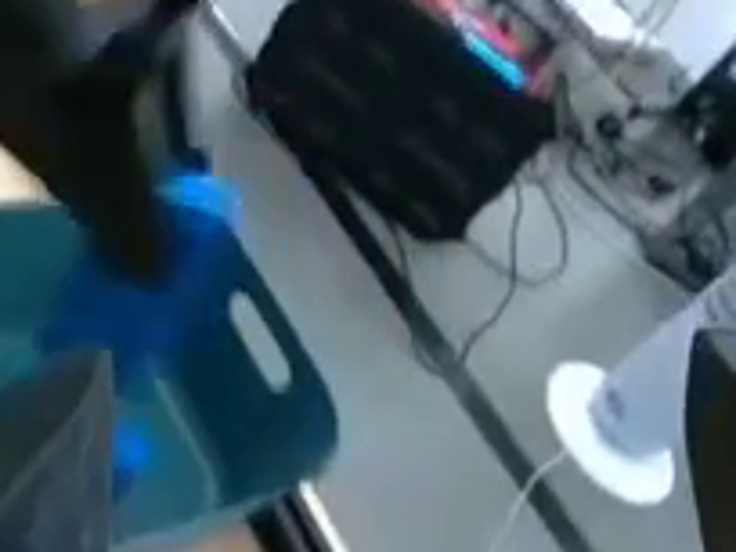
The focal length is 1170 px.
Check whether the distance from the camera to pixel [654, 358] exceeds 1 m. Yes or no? yes
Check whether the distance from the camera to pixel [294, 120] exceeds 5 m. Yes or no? no
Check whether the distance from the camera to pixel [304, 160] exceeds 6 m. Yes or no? no
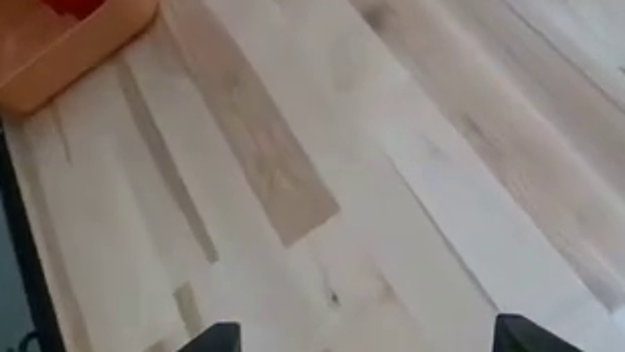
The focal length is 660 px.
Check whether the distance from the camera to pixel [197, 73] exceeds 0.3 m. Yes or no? yes
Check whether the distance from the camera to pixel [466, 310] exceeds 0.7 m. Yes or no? no
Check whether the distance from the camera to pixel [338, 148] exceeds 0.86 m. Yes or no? no
